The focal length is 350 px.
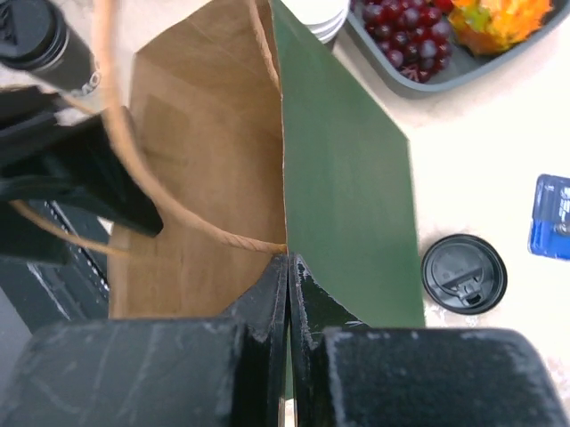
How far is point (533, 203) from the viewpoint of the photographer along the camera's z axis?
439 millimetres

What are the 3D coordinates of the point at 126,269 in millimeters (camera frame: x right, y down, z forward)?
(-95, 29, 200)

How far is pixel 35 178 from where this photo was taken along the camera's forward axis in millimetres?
141

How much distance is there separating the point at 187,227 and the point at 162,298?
0.050 metres

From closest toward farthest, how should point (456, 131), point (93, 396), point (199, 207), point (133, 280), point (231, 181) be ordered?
point (93, 396) → point (133, 280) → point (199, 207) → point (231, 181) → point (456, 131)

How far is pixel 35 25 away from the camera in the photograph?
14.42 inches

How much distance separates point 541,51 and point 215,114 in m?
0.463

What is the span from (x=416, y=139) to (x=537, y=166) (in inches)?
6.19

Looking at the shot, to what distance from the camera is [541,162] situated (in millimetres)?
444

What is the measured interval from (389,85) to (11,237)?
42.6 cm

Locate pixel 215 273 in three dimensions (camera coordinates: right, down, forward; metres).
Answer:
(-0.054, 0.038, 0.247)

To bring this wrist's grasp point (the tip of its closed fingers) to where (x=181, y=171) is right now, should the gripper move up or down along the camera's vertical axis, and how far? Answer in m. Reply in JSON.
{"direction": "up", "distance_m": 0.049}

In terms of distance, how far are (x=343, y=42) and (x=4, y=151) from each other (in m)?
0.443

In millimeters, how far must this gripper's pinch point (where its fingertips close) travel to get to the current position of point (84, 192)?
105

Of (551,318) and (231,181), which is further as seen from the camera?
(551,318)

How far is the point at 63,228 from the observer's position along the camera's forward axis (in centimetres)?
46.5

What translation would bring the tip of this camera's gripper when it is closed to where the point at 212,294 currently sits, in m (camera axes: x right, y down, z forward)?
(-0.054, 0.034, 0.093)

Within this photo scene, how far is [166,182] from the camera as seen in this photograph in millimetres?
214

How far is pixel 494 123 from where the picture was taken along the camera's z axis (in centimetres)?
45.2

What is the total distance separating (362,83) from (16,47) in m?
0.398

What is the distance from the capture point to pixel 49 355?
0.032 meters

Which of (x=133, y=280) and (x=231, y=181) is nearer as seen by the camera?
(x=133, y=280)

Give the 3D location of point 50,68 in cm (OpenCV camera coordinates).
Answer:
(-27.3, -17.0, 39.0)

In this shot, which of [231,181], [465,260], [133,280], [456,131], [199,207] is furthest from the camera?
[456,131]

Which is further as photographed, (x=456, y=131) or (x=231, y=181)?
(x=456, y=131)

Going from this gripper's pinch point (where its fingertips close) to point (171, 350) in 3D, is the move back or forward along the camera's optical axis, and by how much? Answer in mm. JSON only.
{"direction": "back", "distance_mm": 117}

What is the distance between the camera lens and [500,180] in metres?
0.444
